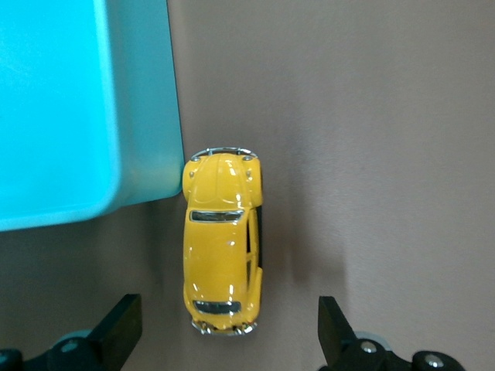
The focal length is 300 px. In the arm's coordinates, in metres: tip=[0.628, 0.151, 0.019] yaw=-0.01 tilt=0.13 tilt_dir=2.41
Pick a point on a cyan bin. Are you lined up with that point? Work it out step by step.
Cyan bin: pixel (69, 108)
Spot straight below the gripper: (231, 301)
Error right in the picture ≈ -0.116 m
Error up in the picture ≈ 0.121 m
Picture right, in the arm's axes = (cos(yaw), sin(yaw)) = (cos(-0.01), sin(-0.01)) = (1.000, -0.010)
Picture up, in the arm's axes = (-sin(yaw), cos(yaw)) = (0.010, 1.000)
Move = error right · picture right + error up · picture up = -0.116 · (1.000, -0.010) + 0.121 · (0.010, 1.000) = (-0.115, 0.122) m
Goal = tip + move = (0.628, 0.151) + (-0.115, 0.122) = (0.513, 0.273) m
Length of the move = √((-0.115)² + 0.122²) = 0.168 m
Lined up (within 0.02 m)? 0.168 ≥ 0.02, so no
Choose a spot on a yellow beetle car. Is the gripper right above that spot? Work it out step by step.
Yellow beetle car: pixel (223, 247)
Spot straight below the gripper: (231, 301)
Error right in the picture ≈ -0.003 m
Error up in the picture ≈ 0.030 m
Picture right, in the arm's axes = (cos(yaw), sin(yaw)) = (cos(-0.01), sin(-0.01)) = (1.000, -0.010)
Picture up, in the arm's axes = (-sin(yaw), cos(yaw)) = (0.010, 1.000)
Move = error right · picture right + error up · picture up = -0.003 · (1.000, -0.010) + 0.030 · (0.010, 1.000) = (-0.003, 0.030) m
Goal = tip + move = (0.628, 0.151) + (-0.003, 0.030) = (0.625, 0.181) m
Length of the move = √((-0.003)² + 0.030²) = 0.030 m
Lined up (within 0.02 m)? 0.030 ≥ 0.02, so no
